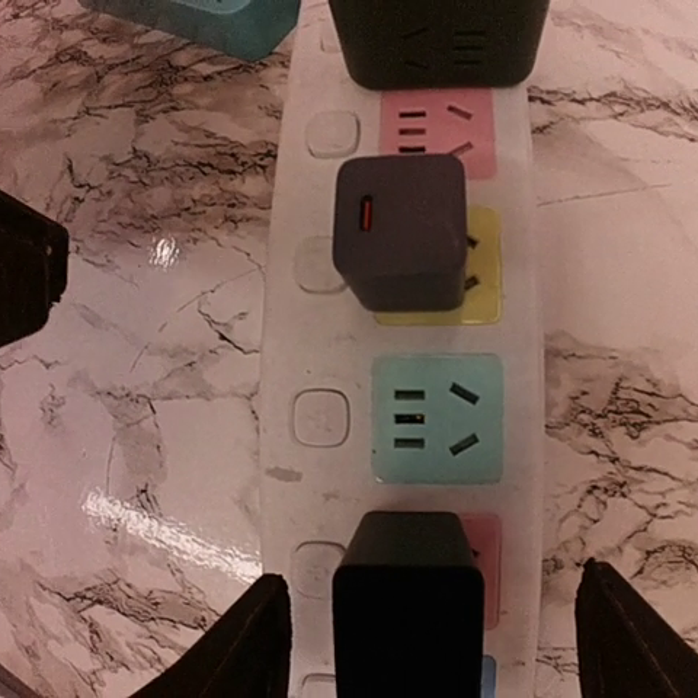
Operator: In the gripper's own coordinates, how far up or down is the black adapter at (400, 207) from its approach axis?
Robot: Move the gripper 6.9 centimetres up.
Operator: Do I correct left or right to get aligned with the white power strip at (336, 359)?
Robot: Left.
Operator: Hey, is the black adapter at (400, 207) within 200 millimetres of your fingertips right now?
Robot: yes
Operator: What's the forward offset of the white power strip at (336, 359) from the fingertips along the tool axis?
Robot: About 5.6 centimetres, forward only.
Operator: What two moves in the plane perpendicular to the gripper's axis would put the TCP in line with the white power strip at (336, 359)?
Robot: It's 2.4 centimetres left and 2.6 centimetres up.
